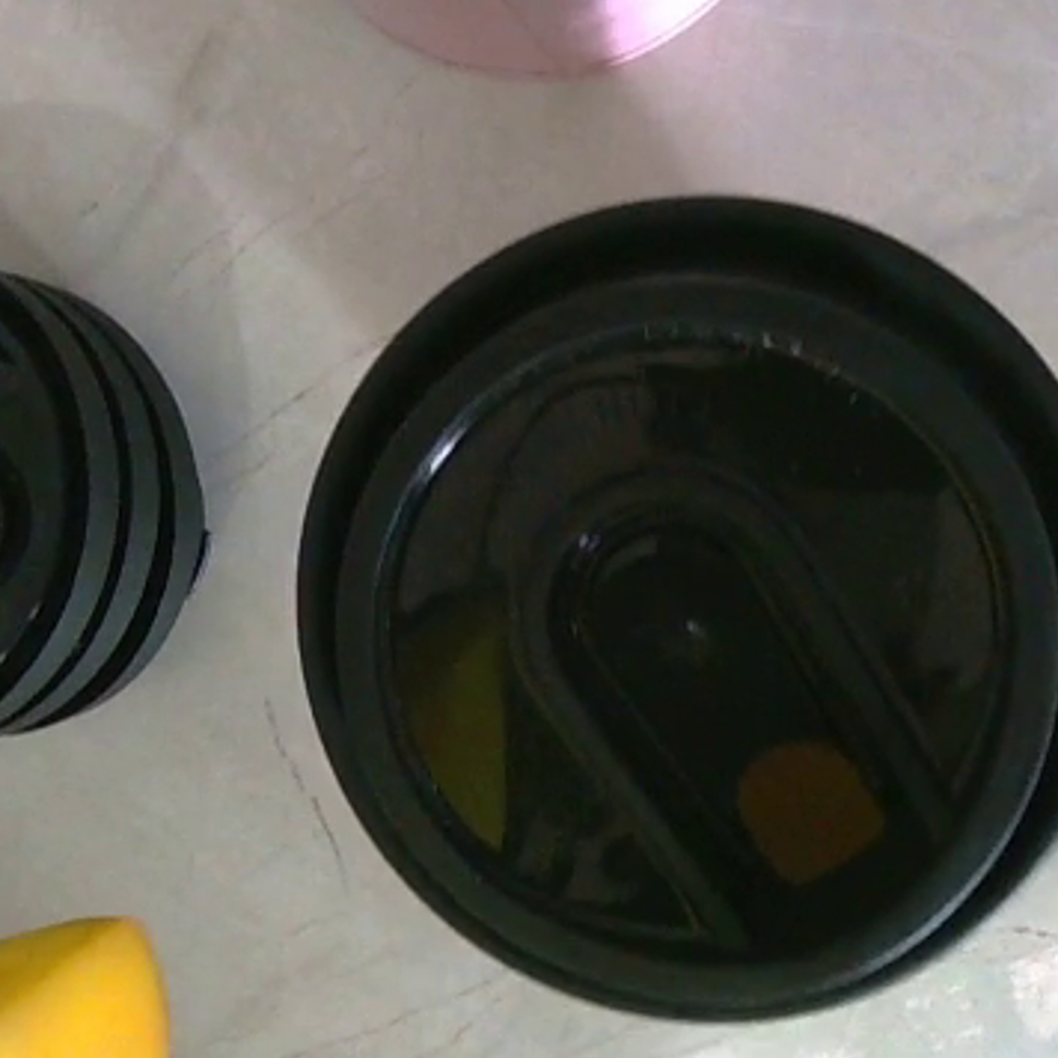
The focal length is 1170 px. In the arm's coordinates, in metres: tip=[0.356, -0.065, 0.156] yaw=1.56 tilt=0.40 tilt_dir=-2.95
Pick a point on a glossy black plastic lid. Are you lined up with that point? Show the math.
Glossy black plastic lid: pixel (708, 607)
Spot straight below the gripper: (717, 869)
Error right in the image ≈ 0.000 m
Error up in the image ≈ 0.027 m
Image right, in the arm's axes = (cos(yaw), sin(yaw)) = (cos(1.56), sin(1.56)) = (0.011, 1.000)
Image up, in the arm's axes = (-sin(yaw), cos(yaw)) = (-1.000, 0.011)
Move = error right × image right + error up × image up = 0.000 × (0.011, 1.000) + 0.027 × (-1.000, 0.011) = (-0.027, 0.000) m
Target = tip + move = (0.356, -0.065) + (-0.027, 0.000) = (0.329, -0.065) m
Distance to move = √((-0.027)² + 0.000²) = 0.027 m
Lined up (within 0.02 m)? 0.027 ≥ 0.02, so no
